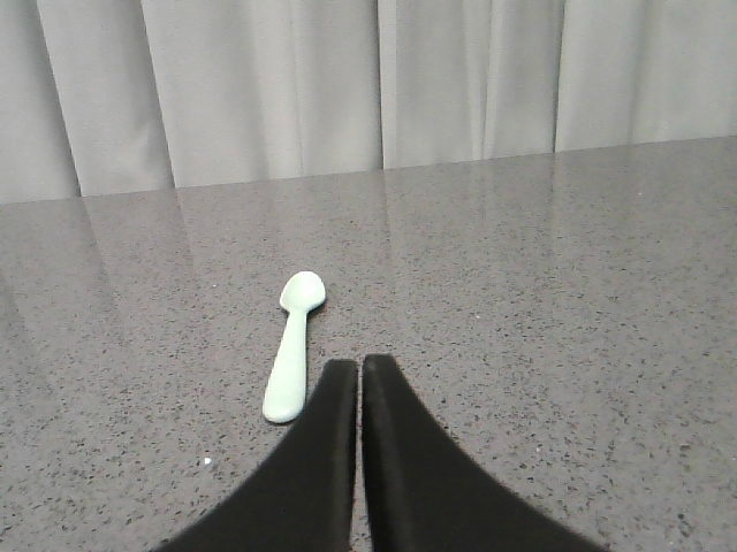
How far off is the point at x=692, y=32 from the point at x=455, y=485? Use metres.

0.840m

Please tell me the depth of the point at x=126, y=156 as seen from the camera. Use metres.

0.729m

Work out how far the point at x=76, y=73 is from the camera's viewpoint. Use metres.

0.685m

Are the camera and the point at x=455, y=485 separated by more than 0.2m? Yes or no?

no

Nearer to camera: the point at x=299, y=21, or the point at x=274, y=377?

the point at x=274, y=377

